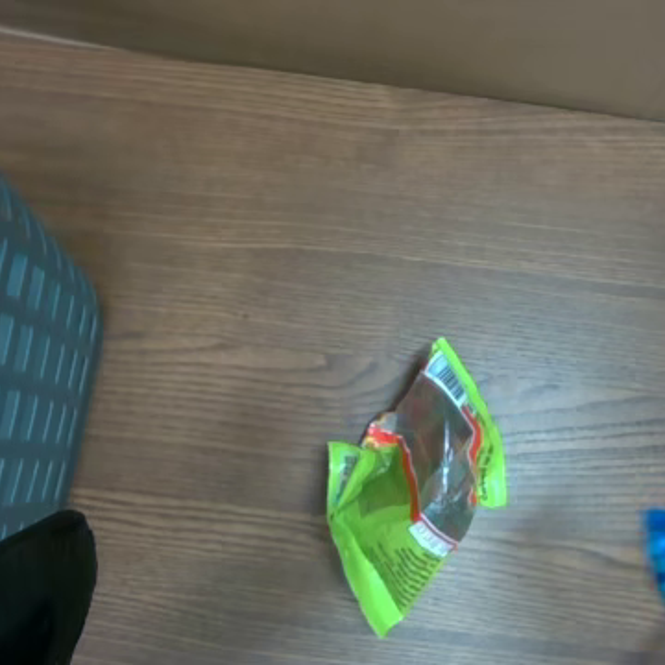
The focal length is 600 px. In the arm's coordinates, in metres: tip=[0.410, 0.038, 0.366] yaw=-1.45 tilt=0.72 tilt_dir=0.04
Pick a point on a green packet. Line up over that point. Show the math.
Green packet: at (412, 481)
Going straight down, the gripper lands at: (363, 507)
Offset right in the image ≈ 0.031 m
Offset up in the image ≈ 0.018 m
Image right, in the arm's axes = (cos(yaw), sin(yaw)) = (cos(-1.45), sin(-1.45)) = (0.121, -0.993)
Image up, in the arm's axes = (-sin(yaw), cos(yaw)) = (0.993, 0.121)
Move = offset right × image right + offset up × image up = 0.031 × (0.121, -0.993) + 0.018 × (0.993, 0.121) = (0.022, -0.029) m
New position = tip + move = (0.410, 0.038) + (0.022, -0.029) = (0.432, 0.009) m
Distance to move = √(0.022² + (-0.029)²) = 0.036 m
Lined up before moving (within 0.02 m)? 0.036 ≥ 0.02, so no
